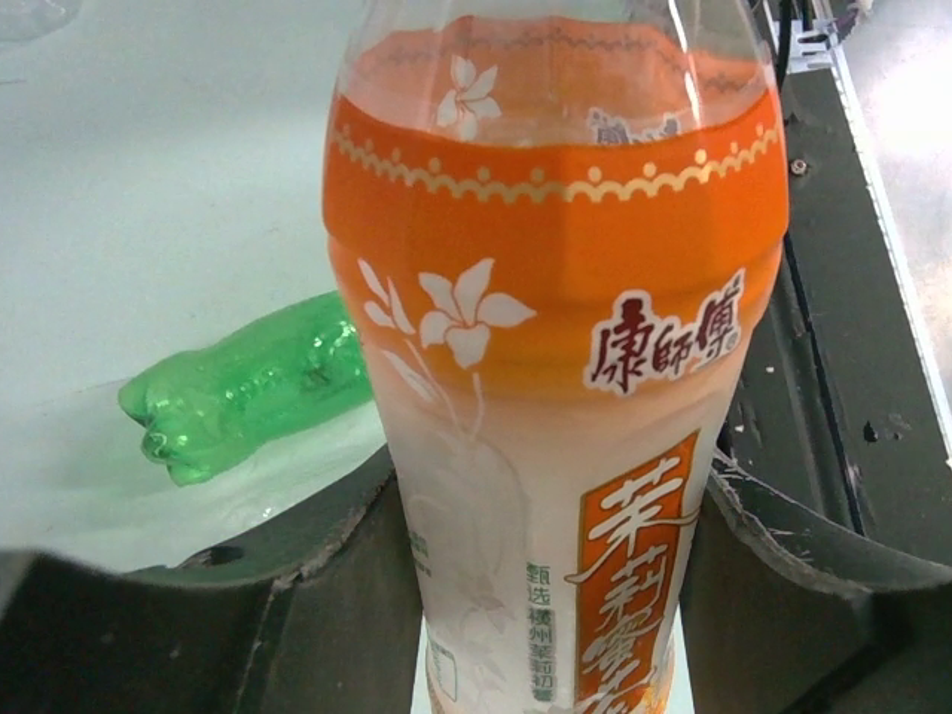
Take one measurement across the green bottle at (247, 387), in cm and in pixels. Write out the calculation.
True size ≈ 5.2 cm
Edges: (224, 340), (273, 439)
Size in pixels = √((273 - 224)² + (439 - 340)²) = 110 px
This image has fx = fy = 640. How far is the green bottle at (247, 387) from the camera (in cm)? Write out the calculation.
Distance from the camera = focal length · true size / size in pixels = 640 · 5.2 / 110 = 30.3 cm
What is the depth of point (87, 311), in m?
0.349
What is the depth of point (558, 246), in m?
0.064
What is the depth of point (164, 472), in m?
0.328
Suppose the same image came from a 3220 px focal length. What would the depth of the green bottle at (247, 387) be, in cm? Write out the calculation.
Distance from the camera = focal length · true size / size in pixels = 3220 · 5.2 / 110 = 152.2 cm
